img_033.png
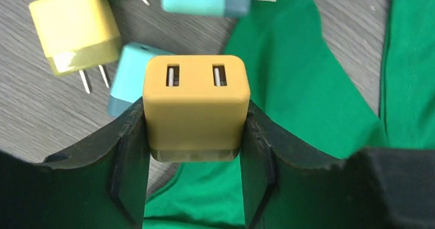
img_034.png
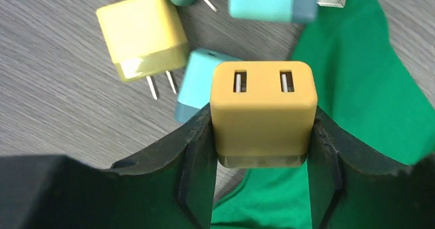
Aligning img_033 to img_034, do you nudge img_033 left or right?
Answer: right
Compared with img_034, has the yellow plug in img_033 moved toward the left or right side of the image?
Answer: left
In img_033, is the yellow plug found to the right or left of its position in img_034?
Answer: left
